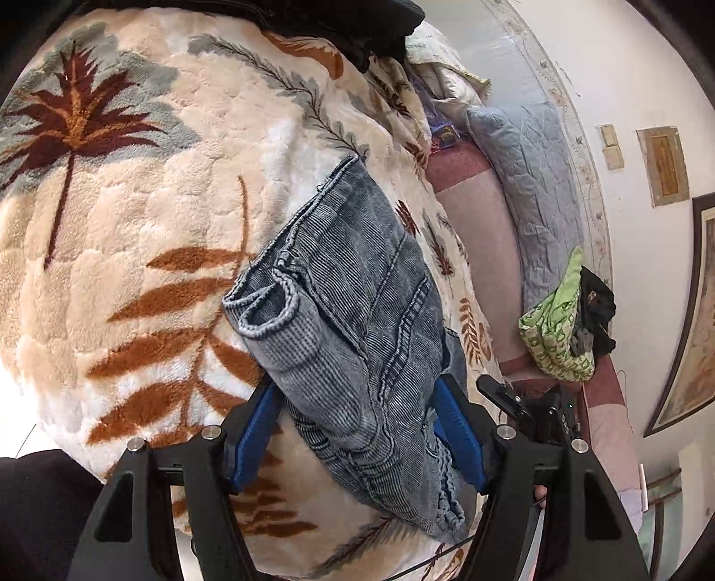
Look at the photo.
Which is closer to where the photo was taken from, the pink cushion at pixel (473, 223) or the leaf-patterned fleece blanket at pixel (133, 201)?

The leaf-patterned fleece blanket.

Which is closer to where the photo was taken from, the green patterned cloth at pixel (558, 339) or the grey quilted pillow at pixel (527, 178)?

The grey quilted pillow.

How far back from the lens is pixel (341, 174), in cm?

16.4 cm.

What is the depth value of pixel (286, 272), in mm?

96 mm.

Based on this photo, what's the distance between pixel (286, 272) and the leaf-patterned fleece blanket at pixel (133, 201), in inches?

2.9 in.

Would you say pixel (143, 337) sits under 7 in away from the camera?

Yes.

